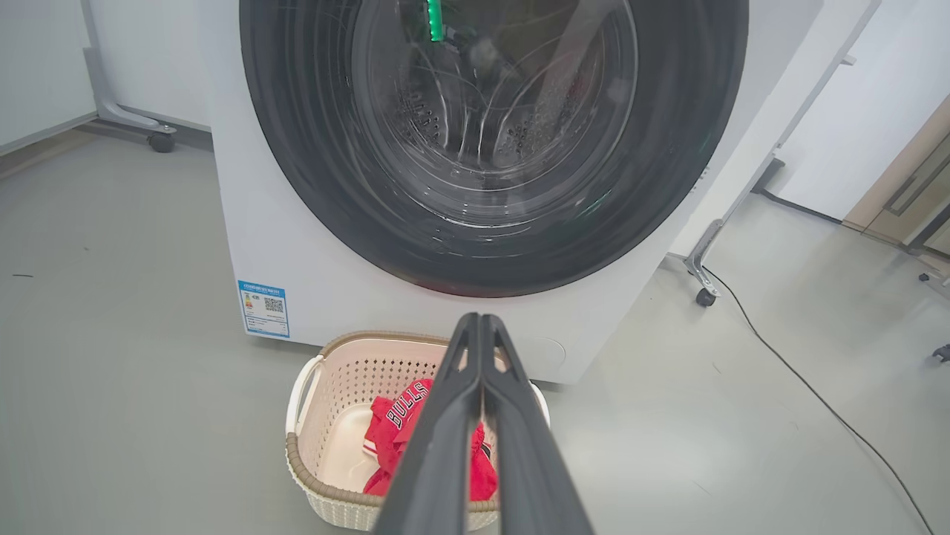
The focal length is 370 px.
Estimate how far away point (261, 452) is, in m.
0.433
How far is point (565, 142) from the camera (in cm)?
40.6
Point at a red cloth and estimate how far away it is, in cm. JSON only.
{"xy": [394, 413], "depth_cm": 40.2}
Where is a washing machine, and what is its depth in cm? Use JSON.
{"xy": [466, 142], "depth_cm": 41.9}
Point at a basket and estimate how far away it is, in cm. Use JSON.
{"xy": [367, 362], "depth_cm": 47.4}
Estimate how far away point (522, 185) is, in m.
0.434
